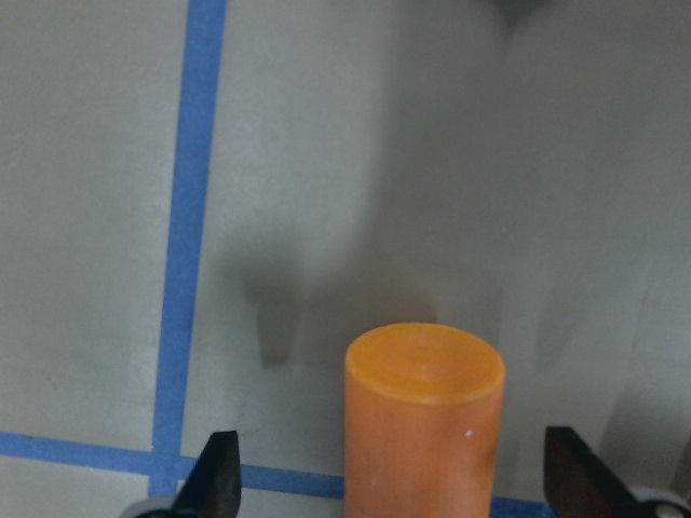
Tell me whether the hand should shift up or down, as the wrist camera sees it, to point at the orange cylinder. Answer in a sentence.
=> As shown by the wrist cam, the gripper reaches the orange cylinder in aim by moving up.
